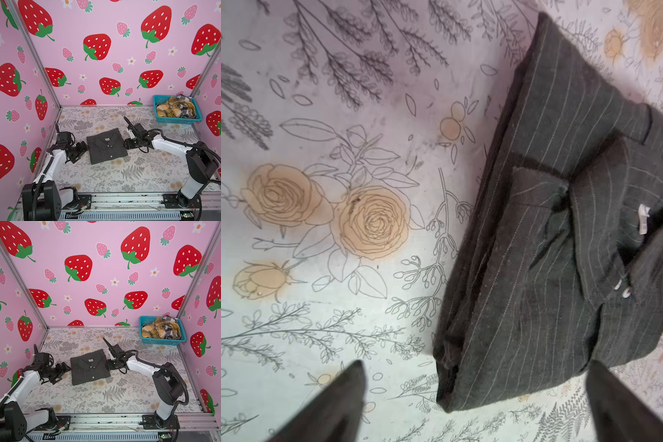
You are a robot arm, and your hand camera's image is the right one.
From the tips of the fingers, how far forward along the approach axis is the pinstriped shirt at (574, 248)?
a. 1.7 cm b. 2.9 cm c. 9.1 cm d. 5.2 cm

c

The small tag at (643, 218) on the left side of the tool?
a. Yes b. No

b

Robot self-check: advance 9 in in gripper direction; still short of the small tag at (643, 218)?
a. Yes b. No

b

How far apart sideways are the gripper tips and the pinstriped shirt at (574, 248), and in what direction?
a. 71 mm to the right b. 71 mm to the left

a

